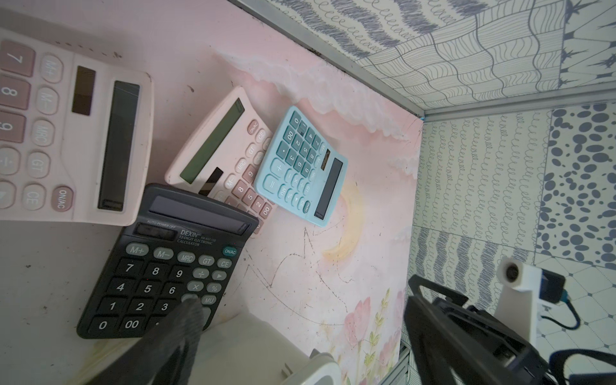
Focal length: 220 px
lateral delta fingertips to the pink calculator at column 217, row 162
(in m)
left: 0.093 m
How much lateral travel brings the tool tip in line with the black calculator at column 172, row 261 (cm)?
left: 13.2 cm
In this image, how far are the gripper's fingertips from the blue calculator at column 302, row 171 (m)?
0.223 m
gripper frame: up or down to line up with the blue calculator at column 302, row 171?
down
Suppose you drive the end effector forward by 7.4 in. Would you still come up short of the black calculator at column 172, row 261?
no
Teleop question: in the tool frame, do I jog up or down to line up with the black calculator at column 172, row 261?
down
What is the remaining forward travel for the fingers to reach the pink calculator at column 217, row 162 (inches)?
6.1 in
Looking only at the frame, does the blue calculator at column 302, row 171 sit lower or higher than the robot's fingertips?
higher
